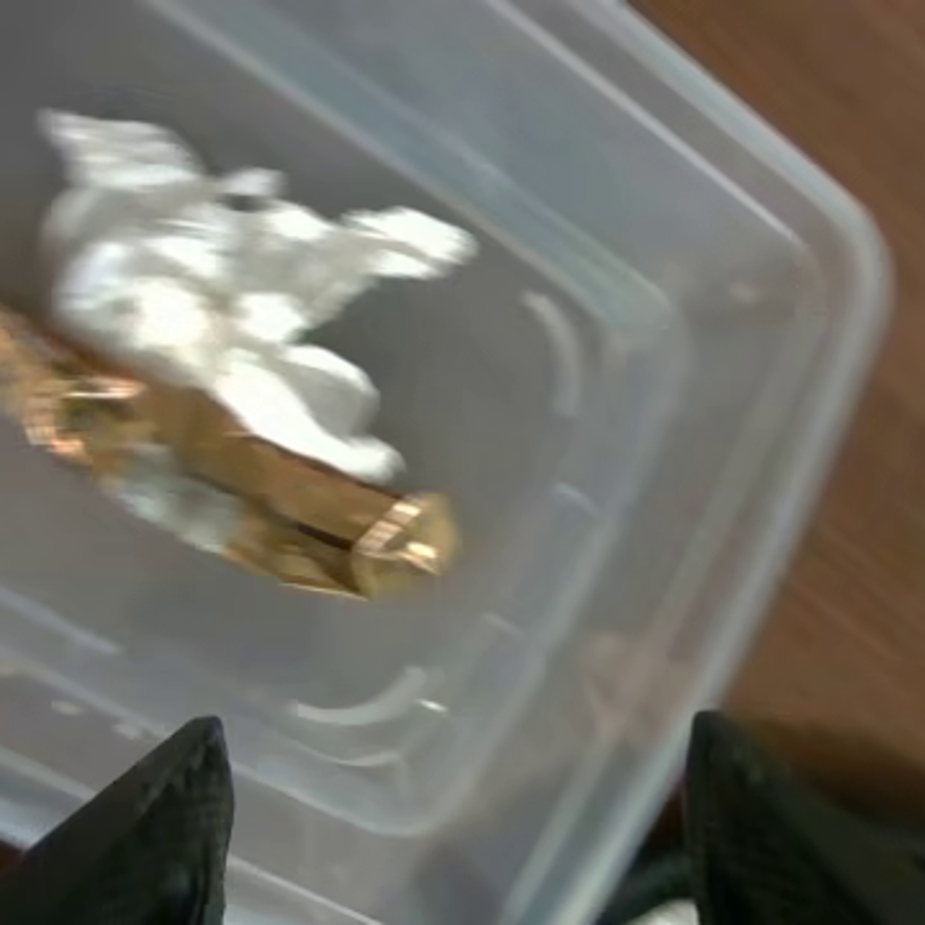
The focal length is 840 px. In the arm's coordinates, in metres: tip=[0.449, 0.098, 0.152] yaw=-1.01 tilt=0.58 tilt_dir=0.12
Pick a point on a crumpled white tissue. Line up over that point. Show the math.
Crumpled white tissue: at (237, 268)
Where the gripper would land: (318, 611)
Gap right in the picture ≈ -0.025 m
Gap up in the picture ≈ 0.089 m
Picture right, in the arm's axes = (cos(yaw), sin(yaw)) = (cos(-1.01), sin(-1.01)) = (0.532, -0.847)
Picture up, in the arm's axes = (-sin(yaw), cos(yaw)) = (0.847, 0.532)
Move = gap right × picture right + gap up × picture up = -0.025 × (0.532, -0.847) + 0.089 × (0.847, 0.532) = (0.062, 0.069) m
Goal = tip + move = (0.449, 0.098) + (0.062, 0.069) = (0.511, 0.167) m
Length of the move = √(0.062² + 0.069²) = 0.093 m
Lined up to begin with (within 0.02 m)? 0.093 ≥ 0.02, so no
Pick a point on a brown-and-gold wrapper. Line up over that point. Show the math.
Brown-and-gold wrapper: at (193, 468)
Where the gripper would land: (318, 611)
Gap right in the picture ≈ -0.035 m
Gap up in the picture ≈ 0.040 m
Picture right, in the arm's axes = (cos(yaw), sin(yaw)) = (cos(-1.01), sin(-1.01)) = (0.532, -0.847)
Picture up, in the arm's axes = (-sin(yaw), cos(yaw)) = (0.847, 0.532)
Move = gap right × picture right + gap up × picture up = -0.035 × (0.532, -0.847) + 0.040 × (0.847, 0.532) = (0.015, 0.051) m
Goal = tip + move = (0.449, 0.098) + (0.015, 0.051) = (0.464, 0.149) m
Length of the move = √(0.015² + 0.051²) = 0.053 m
Lined up to begin with (within 0.02 m)? 0.053 ≥ 0.02, so no
